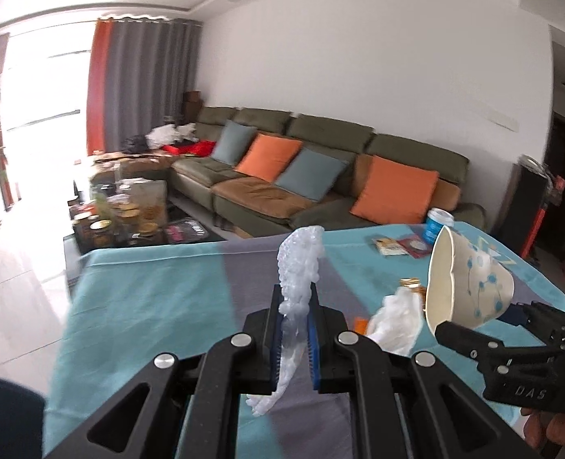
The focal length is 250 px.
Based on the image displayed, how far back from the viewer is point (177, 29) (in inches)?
101.91

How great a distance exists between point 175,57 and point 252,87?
160.5 cm

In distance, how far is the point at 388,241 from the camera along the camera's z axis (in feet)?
1.524

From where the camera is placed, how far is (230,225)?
1796 millimetres

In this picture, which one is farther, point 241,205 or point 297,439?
point 241,205

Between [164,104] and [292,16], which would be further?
[164,104]

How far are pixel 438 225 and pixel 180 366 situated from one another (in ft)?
1.775

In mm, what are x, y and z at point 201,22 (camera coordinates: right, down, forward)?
(-1319, -3226, 2760)

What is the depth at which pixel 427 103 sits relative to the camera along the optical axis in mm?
1396

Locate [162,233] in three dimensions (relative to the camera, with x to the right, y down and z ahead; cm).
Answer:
(-49.1, 1.7, 93.8)

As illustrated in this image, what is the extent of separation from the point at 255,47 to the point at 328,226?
237.2 centimetres

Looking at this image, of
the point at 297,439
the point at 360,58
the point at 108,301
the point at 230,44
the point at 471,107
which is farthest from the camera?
the point at 230,44

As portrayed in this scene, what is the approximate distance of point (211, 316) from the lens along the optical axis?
271 mm

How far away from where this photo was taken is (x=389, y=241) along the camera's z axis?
46.2cm

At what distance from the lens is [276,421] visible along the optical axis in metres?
0.169

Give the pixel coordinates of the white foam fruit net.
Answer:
[299, 265]

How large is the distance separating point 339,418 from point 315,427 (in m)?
0.024

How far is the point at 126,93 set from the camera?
2577mm
